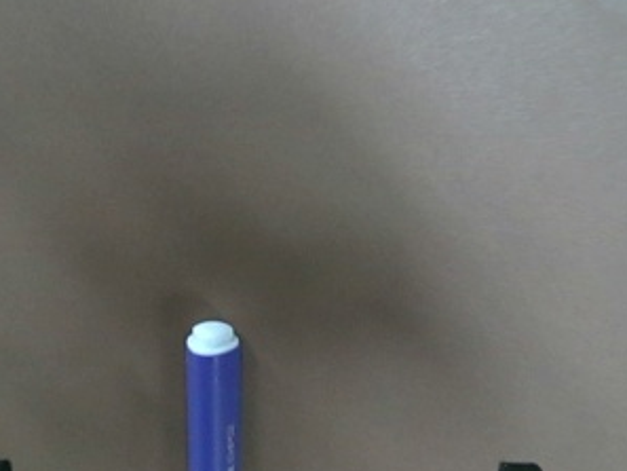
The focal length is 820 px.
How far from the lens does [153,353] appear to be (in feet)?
0.815

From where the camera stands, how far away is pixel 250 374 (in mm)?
249

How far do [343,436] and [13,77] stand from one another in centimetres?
14.3

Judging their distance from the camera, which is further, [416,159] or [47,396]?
[47,396]

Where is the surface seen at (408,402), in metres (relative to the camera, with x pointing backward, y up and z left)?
(-0.248, -0.049, -0.028)

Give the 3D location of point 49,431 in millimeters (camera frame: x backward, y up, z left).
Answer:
(-257, -60, 81)

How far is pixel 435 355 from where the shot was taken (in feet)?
0.801

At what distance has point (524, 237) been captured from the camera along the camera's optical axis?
23.3cm

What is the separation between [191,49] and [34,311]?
0.092 m

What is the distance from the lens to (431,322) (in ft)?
0.792

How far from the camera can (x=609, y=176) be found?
228 mm

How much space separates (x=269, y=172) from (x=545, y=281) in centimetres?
8.5

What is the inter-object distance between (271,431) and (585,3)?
0.504ft

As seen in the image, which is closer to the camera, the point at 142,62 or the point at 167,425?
the point at 142,62

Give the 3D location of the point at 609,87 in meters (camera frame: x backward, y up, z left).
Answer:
(-0.221, 0.041, -0.081)

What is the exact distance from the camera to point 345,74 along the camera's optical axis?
0.224 meters

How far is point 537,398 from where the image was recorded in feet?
0.807

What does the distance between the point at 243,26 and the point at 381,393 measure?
0.376 feet

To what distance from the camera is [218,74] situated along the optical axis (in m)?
0.225

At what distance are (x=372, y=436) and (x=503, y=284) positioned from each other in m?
0.061

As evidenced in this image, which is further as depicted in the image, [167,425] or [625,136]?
[167,425]
